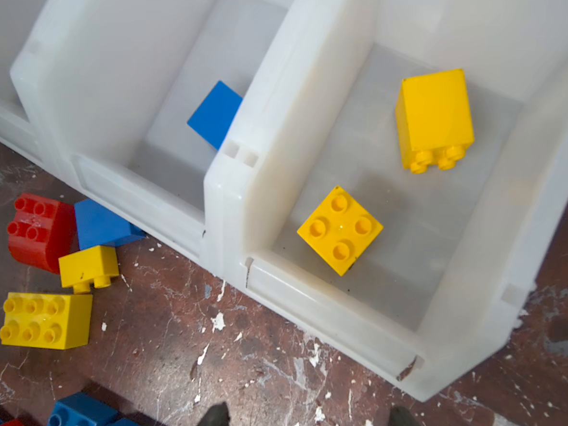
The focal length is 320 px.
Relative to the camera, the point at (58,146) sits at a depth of 195 millimetres.
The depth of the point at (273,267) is 165 millimetres.
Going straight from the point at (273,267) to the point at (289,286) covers 12 millimetres.
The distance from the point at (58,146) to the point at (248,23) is 146 millimetres.
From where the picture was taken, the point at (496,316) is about 111 millimetres away.
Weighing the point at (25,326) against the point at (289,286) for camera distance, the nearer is the point at (289,286).
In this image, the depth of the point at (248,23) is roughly 244 millimetres.
